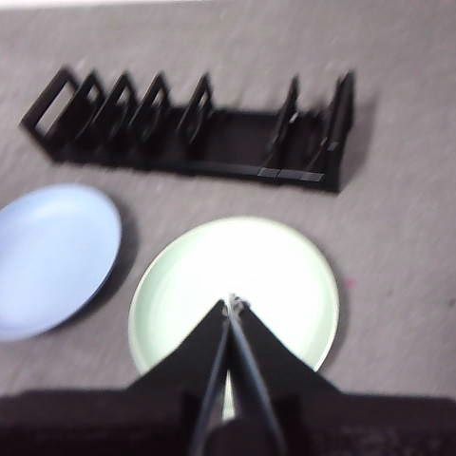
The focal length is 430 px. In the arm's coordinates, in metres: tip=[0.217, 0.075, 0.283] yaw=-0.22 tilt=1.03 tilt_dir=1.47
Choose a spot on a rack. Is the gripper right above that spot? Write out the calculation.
Rack: at (193, 127)
Going straight down, the gripper lands: below the image
Gap right in the image ≈ -0.098 m
Gap up in the image ≈ 0.375 m
Image right, in the arm's axes = (cos(yaw), sin(yaw)) = (cos(-0.22), sin(-0.22)) = (0.976, -0.218)
Image up, in the arm's axes = (-sin(yaw), cos(yaw)) = (0.218, 0.976)
Move = gap right × image right + gap up × image up = -0.098 × (0.976, -0.218) + 0.375 × (0.218, 0.976) = (-0.014, 0.387) m
Goal = tip + move = (0.217, 0.075) + (-0.014, 0.387) = (0.203, 0.462) m
Distance to move = √((-0.014)² + 0.387²) = 0.387 m
Lined up (within 0.02 m)? 0.387 ≥ 0.02, so no
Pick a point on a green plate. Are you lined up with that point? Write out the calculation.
Green plate: at (237, 280)
Going straight down, the gripper lands: below the image
Gap right in the image ≈ -0.046 m
Gap up in the image ≈ 0.164 m
Image right, in the arm's axes = (cos(yaw), sin(yaw)) = (cos(-0.22), sin(-0.22)) = (0.976, -0.218)
Image up, in the arm's axes = (-sin(yaw), cos(yaw)) = (0.218, 0.976)
Move = gap right × image right + gap up × image up = -0.046 × (0.976, -0.218) + 0.164 × (0.218, 0.976) = (-0.009, 0.170) m
Goal = tip + move = (0.217, 0.075) + (-0.009, 0.170) = (0.208, 0.245) m
Distance to move = √((-0.009)² + 0.170²) = 0.170 m
Lined up (within 0.02 m)? 0.170 ≥ 0.02, so no
